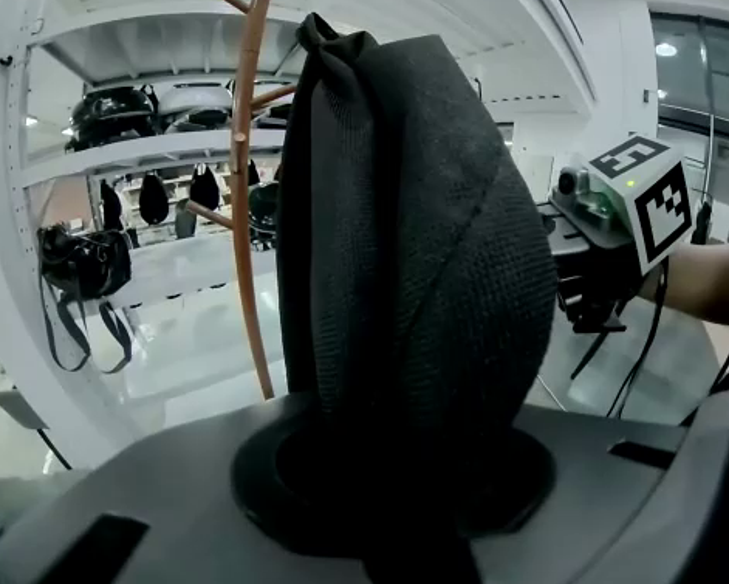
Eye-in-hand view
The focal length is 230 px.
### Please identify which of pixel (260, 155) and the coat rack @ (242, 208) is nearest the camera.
the coat rack @ (242, 208)

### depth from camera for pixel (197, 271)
about 72 cm

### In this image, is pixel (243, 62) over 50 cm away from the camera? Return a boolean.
false

